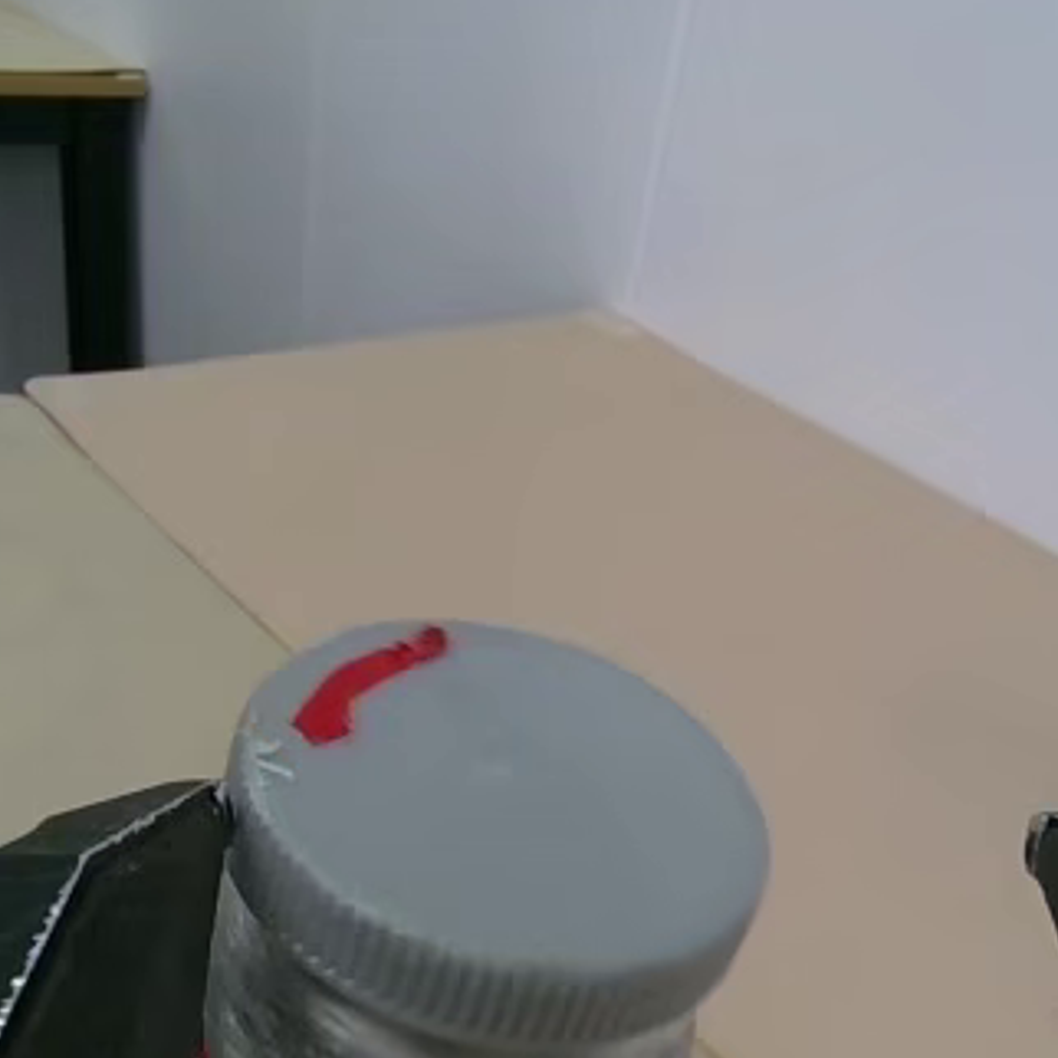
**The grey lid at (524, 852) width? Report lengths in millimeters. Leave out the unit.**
41

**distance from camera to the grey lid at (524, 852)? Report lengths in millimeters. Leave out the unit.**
93

